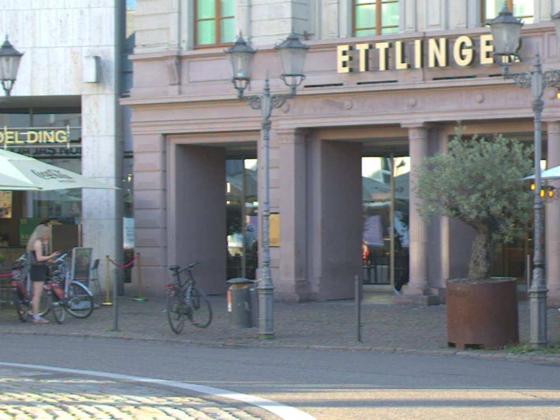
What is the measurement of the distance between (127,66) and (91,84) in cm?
88

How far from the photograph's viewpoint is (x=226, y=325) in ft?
96.3

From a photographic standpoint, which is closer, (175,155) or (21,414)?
(21,414)

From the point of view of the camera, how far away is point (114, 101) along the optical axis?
128 ft

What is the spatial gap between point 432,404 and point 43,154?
2215cm

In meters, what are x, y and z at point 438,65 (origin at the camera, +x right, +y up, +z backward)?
(2.87, 2.61, -33.55)

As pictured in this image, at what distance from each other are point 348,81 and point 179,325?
24.7 ft

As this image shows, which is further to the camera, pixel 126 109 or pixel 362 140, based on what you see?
pixel 126 109

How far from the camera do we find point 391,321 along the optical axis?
29855 mm

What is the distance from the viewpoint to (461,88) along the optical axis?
3329cm

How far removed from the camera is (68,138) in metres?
39.2

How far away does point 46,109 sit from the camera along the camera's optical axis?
4254cm

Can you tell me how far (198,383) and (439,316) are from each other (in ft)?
43.0

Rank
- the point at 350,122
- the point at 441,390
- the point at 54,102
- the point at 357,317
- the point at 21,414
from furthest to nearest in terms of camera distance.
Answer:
the point at 54,102, the point at 350,122, the point at 357,317, the point at 441,390, the point at 21,414

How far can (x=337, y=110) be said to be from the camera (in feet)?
115

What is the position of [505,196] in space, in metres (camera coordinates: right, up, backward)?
(2.92, 0.18, -24.02)

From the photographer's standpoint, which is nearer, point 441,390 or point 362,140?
point 441,390

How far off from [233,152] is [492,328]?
15.3 metres

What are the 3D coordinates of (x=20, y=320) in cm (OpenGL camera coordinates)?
(-423, -179, -3041)

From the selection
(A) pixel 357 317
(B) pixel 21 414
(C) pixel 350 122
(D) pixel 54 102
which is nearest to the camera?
(B) pixel 21 414

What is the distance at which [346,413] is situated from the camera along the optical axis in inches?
583

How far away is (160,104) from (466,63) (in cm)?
734

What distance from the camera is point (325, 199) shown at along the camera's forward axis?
35.8m
